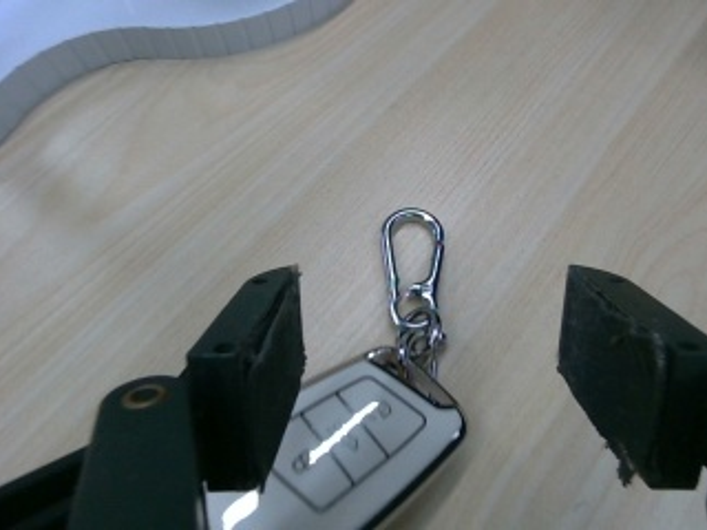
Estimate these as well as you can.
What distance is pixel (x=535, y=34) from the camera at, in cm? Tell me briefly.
Pixel (x=535, y=34) lies at roughly 21.3 centimeters from the camera.
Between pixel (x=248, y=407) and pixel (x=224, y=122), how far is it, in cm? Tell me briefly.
Measured in 3D, the distance from pixel (x=224, y=122) to pixel (x=248, y=407) is 15.7 centimeters.
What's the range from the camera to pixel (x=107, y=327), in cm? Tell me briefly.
Along the camera's viewing axis, pixel (x=107, y=327) is 16.6 centimeters out.
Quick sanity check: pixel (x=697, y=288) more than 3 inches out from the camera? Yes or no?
yes
